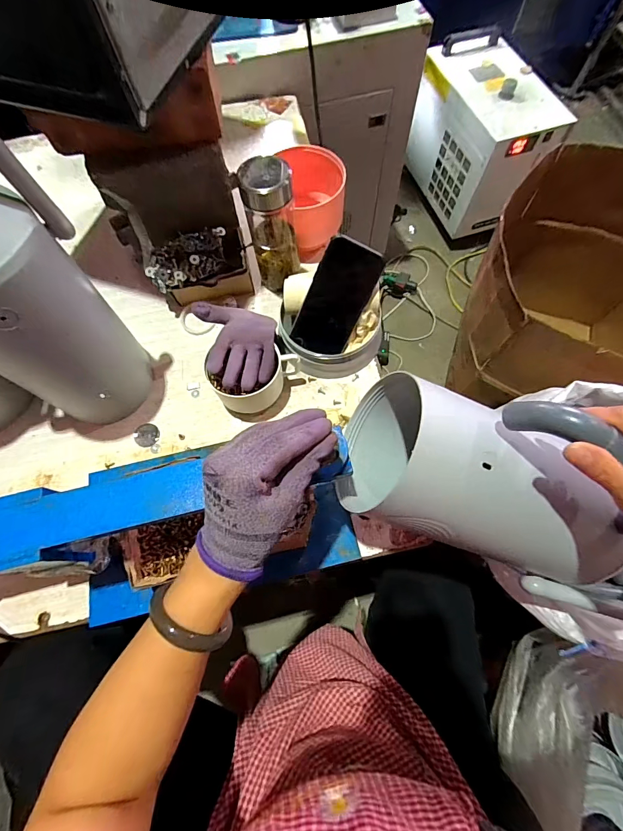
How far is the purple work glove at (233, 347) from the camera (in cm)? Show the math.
Opposite edges: (234, 307), (235, 393)
True size ~ 12.1 cm
Apparent size = sqrt((235 - 234)**2 + (393 - 307)**2) = 86 px
Focal length ~ 370 px
Distance = focal length * true size / apparent size = 370 * 12.1 / 86 = 52.1 cm
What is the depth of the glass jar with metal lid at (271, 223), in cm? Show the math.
Opposite edges: (248, 158), (281, 291)
True size ~ 21.0 cm
Apparent size = sqrt((281 - 248)**2 + (291 - 158)**2) = 137 px
Distance = focal length * true size / apparent size = 370 * 21.0 / 137 = 56.7 cm
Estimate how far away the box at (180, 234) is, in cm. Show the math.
Opposite edges: (150, 152), (184, 306)
True size ~ 25.0 cm
Apparent size = sqrt((184 - 150)**2 + (306 - 152)**2) = 158 px
Distance = focal length * true size / apparent size = 370 * 25.0 / 158 = 58.5 cm
